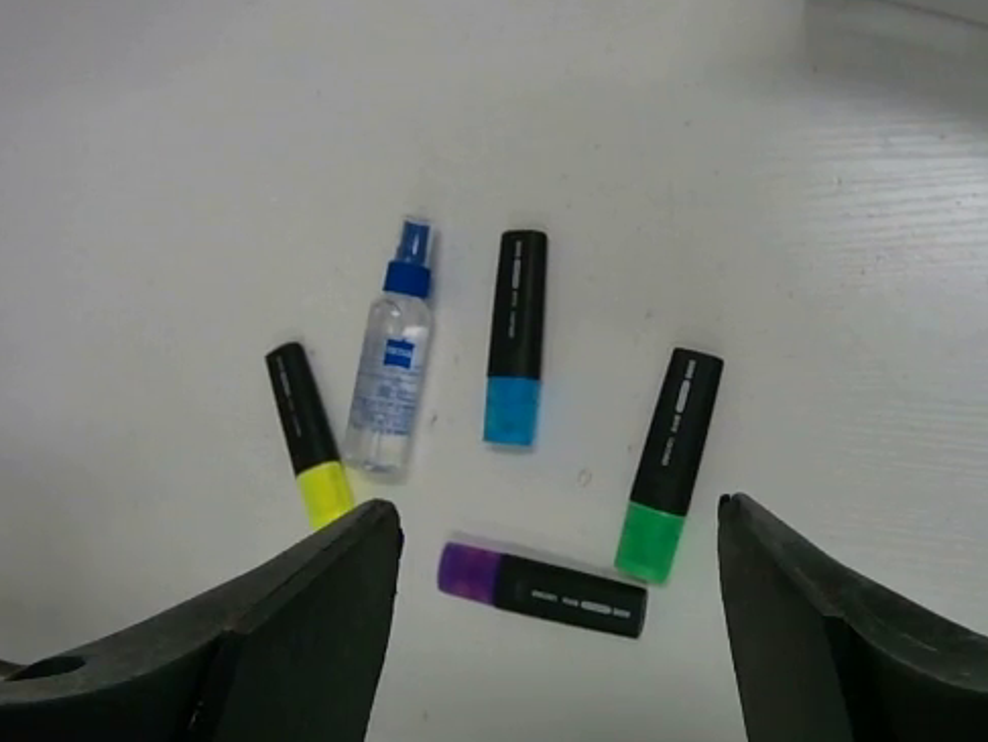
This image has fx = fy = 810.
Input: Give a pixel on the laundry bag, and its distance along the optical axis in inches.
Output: I can't find the laundry bag in this picture.
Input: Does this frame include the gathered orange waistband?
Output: No
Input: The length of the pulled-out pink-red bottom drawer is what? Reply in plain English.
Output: No pulled-out pink-red bottom drawer in view, so I can't say.
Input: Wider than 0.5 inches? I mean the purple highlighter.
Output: Yes
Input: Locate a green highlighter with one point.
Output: (669,464)
